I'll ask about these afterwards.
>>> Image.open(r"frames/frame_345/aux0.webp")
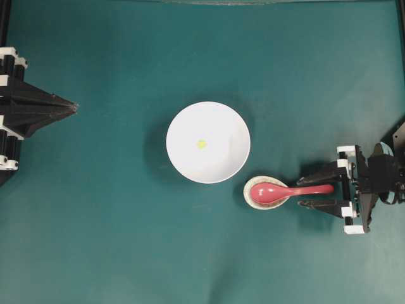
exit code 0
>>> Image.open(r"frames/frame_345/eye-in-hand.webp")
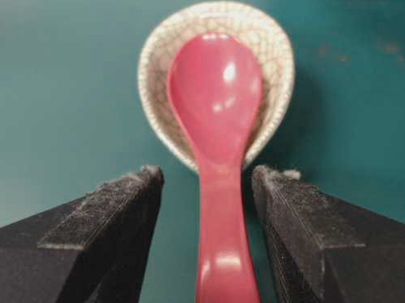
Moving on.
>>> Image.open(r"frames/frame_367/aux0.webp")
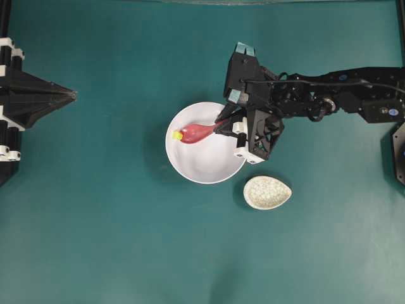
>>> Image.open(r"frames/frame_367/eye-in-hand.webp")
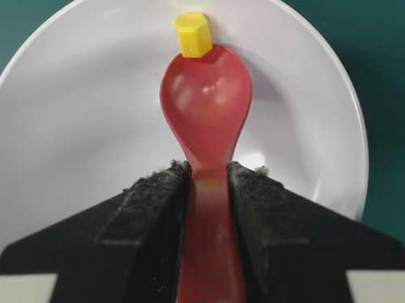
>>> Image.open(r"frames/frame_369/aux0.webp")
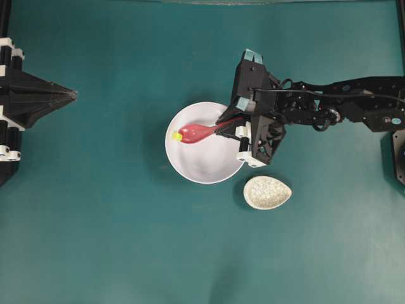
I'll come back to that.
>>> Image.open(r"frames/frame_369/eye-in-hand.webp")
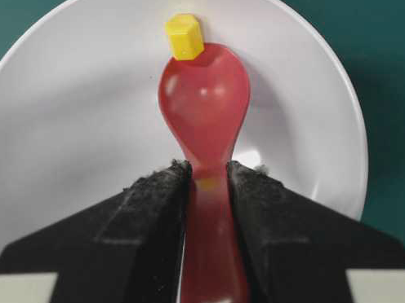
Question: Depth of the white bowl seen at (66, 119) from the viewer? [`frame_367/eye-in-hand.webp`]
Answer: 247 mm

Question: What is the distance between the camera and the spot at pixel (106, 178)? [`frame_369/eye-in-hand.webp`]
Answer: 254 mm

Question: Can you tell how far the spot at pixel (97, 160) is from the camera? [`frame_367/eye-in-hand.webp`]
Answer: 259 mm

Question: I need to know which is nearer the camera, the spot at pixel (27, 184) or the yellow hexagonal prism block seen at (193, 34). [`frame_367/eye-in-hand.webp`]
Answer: The yellow hexagonal prism block seen at (193, 34)

